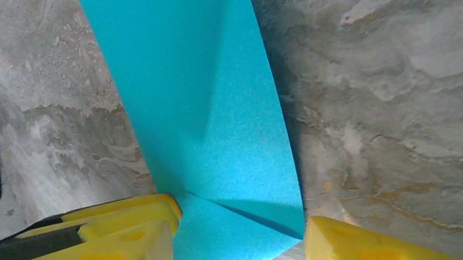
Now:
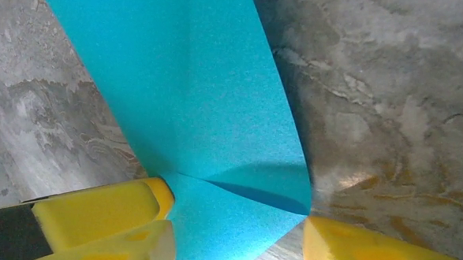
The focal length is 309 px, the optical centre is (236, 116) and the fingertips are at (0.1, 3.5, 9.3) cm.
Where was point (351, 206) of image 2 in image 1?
[315, 208]
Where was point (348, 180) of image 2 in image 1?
[311, 187]
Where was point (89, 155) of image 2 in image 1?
[99, 173]
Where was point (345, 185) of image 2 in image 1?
[309, 191]
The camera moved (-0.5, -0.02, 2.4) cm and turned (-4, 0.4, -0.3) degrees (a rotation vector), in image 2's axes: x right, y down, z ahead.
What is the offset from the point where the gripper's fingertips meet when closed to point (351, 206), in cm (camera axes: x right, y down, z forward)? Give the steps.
In image 1: (315, 208)
Lens distortion: small
Corrected for the turn = (315, 208) rotated by (4, -0.4, 0.3) degrees = (311, 185)
Shift in x = 311 - 351 = -40 px
Pixels from centre = 311 - 236 = 75 px
Depth = (focal length * move right - pixels from centre * move ahead) / shift = (309 * (-0.5) - 75 * 2.4) / (-40) = (-154.5 - 180) / (-40) = -334.5 / (-40) = 8.4 cm
Right of the camera = (x - centre x) * depth / focal length = (351 - 236) * 8.4 / 309 = 3.1 cm
Down from the camera = (y - centre y) * depth / focal length = (206 - 116) * 8.4 / 309 = 2.4 cm
Offset = (right, down, depth) - fingertips = (3.1, 2.4, 8.4) - (0.1, 3.5, 9.3) = (3.0, -1.1, -0.9) cm
Would closing now pinch that exact spot? maybe
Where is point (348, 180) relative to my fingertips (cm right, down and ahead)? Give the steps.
In image 1: (311, 187)
Lens distortion: small
Corrected for the turn = (311, 187) rotated by (4, -0.4, 0.3) degrees = (307, 165)
Shift in x = 307 - 348 = -41 px
Pixels from centre = 307 - 236 = 71 px
Depth = (focal length * move right - pixels from centre * move ahead) / shift = (309 * (-0.5) - 71 * 2.4) / (-41) = (-154.5 - 170.4) / (-41) = -324.9 / (-41) = 7.9 cm
Right of the camera = (x - centre x) * depth / focal length = (348 - 236) * 7.9 / 309 = 2.9 cm
Down from the camera = (y - centre y) * depth / focal length = (180 - 116) * 7.9 / 309 = 1.6 cm
Offset = (right, down, depth) - fingertips = (2.9, 1.6, 7.9) - (0.1, 3.5, 9.3) = (2.8, -1.9, -1.4) cm
Would closing now pinch that exact spot? no
